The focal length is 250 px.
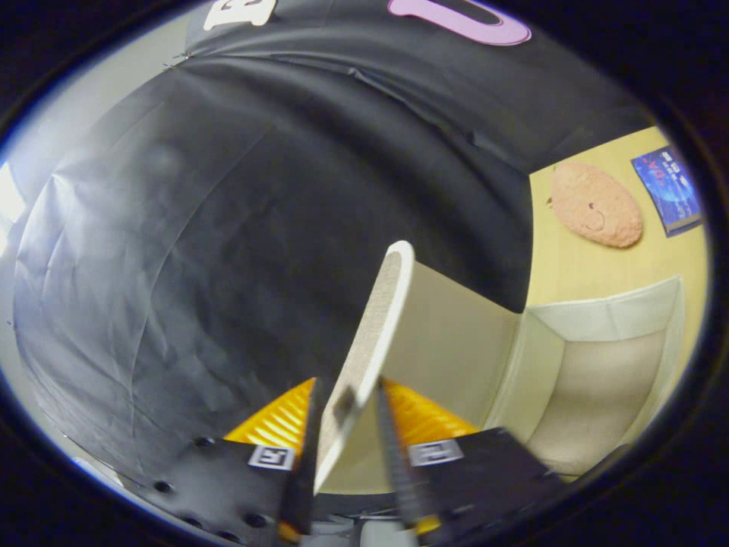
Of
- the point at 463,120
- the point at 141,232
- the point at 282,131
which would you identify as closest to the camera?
the point at 141,232

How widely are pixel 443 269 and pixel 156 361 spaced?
0.599m

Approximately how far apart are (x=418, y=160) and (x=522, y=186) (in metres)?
0.308

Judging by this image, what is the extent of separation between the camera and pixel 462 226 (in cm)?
51.8

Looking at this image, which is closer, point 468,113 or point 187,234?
point 187,234

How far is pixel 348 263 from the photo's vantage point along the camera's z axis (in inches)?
17.35

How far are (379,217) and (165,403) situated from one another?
0.583 m

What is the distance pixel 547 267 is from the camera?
36.7 centimetres

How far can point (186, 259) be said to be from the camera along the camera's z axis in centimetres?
34.5

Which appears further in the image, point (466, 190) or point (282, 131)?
point (466, 190)

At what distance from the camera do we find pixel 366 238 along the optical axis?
1.495 feet

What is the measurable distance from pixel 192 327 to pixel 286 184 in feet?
1.098

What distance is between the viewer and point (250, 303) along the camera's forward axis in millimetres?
376

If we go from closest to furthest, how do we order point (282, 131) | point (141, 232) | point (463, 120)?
point (141, 232) → point (282, 131) → point (463, 120)

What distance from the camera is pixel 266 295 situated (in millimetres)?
387

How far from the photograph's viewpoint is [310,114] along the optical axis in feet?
1.440

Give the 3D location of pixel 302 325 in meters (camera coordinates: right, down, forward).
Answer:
(-0.104, 0.100, 0.402)

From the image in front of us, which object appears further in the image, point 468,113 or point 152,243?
point 468,113

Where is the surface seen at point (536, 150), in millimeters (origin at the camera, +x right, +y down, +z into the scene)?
(451, -370, 450)

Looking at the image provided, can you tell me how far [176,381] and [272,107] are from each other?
682 mm

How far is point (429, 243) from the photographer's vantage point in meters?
0.492

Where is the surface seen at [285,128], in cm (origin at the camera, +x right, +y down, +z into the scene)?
(-16.3, -35.7, 42.6)

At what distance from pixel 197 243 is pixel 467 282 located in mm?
541
